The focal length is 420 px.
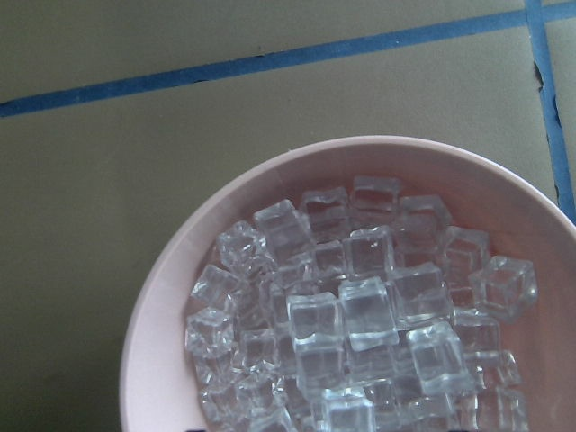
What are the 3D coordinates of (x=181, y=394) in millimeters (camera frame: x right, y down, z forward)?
(-53, 89, 206)

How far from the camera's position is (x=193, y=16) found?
260 millimetres

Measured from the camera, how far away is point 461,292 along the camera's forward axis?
20.7 centimetres

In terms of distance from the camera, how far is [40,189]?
0.26 metres

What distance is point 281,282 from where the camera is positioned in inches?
8.30

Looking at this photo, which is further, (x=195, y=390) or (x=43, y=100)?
(x=43, y=100)

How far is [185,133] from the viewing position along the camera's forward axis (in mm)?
261

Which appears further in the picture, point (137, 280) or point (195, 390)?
point (137, 280)

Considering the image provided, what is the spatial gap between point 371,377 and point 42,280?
0.21 m

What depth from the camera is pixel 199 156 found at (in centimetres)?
26.1

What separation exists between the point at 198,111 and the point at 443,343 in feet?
0.63

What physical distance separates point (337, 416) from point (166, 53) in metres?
0.23

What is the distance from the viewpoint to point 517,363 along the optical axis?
21.4 cm

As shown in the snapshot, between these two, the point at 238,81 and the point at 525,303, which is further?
the point at 238,81

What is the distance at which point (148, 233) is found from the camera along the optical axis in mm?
263

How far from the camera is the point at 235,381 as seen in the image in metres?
0.21

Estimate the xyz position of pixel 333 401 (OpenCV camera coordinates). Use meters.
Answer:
(0.022, 0.093, 0.206)

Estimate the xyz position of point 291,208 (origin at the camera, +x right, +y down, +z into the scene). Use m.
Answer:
(0.001, -0.003, 0.213)

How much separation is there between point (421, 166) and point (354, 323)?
0.08 m

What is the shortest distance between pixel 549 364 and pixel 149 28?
0.29m

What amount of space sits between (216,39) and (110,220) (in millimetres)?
132
